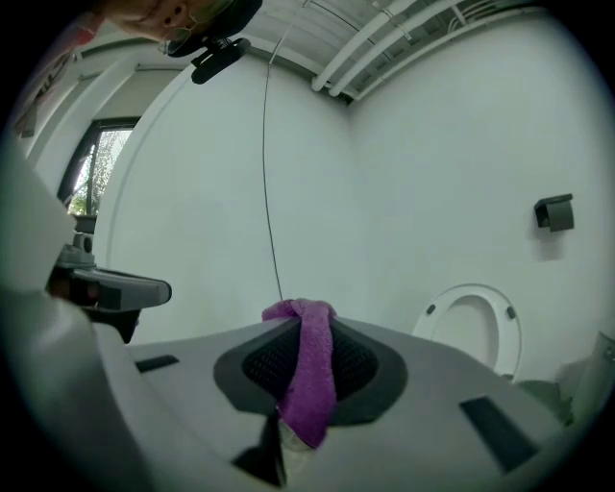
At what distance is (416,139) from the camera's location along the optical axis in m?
0.716

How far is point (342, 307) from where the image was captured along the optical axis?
0.872m

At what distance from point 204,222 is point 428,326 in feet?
3.052

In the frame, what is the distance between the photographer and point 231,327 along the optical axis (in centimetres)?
53.3

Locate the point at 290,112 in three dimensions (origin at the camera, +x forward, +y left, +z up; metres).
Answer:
(0.839, 0.162, 0.970)

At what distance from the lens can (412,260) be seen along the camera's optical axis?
0.753 meters

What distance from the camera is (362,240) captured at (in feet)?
3.442

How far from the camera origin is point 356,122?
3.834ft

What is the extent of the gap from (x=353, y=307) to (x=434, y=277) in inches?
21.17

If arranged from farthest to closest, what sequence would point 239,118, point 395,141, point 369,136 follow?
1. point 369,136
2. point 395,141
3. point 239,118

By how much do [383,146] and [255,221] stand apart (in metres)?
1.084

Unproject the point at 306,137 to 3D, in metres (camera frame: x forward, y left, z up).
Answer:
(0.883, 0.048, 0.756)

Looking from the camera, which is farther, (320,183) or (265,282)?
(320,183)

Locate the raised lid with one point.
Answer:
(476, 332)

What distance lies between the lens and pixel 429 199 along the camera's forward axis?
68.4 cm

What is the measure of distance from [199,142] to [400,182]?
1.177m

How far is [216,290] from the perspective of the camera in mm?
524

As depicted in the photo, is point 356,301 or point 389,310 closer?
point 389,310

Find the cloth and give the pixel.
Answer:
[309, 370]
